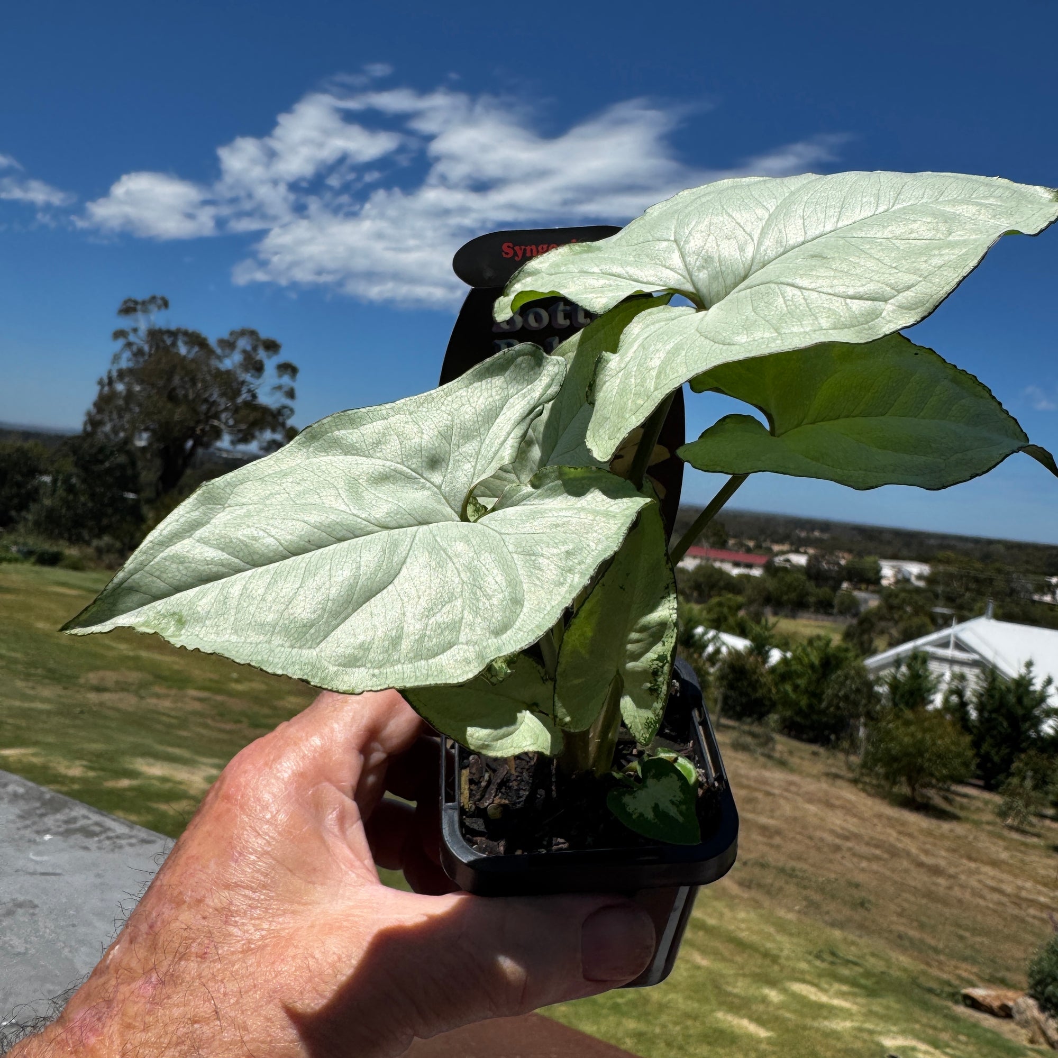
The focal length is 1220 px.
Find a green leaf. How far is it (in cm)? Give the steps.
Location: (380, 545)
Edge pixels: (71, 625), (625, 481)
Span in the image = √((625 − 71)² + (625 − 481)²) = 572 px
Real span ≈ 11.7 cm
Depth = focal length × real span / span in the image = 1220 × 11.7 / 572 = 25.0 cm
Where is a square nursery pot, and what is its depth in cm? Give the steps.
Location: (612, 866)
Edge pixels: (447, 873), (736, 819)
Span in the image = √((736 − 447)² + (873 − 819)²) = 294 px
Real span ≈ 7.6 cm
Depth = focal length × real span / span in the image = 1220 × 7.6 / 294 = 31.5 cm
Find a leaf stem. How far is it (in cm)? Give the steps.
Location: (594, 737)
Edge pixels: (574, 774), (620, 677)
Span in the image = √((620 − 574)² + (774 − 677)²) = 107 px
Real span ≈ 2.9 cm
Depth = focal length × real span / span in the image = 1220 × 2.9 / 107 = 33.1 cm
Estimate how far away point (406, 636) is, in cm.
24.1
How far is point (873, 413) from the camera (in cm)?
29.3
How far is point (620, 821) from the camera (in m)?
0.312
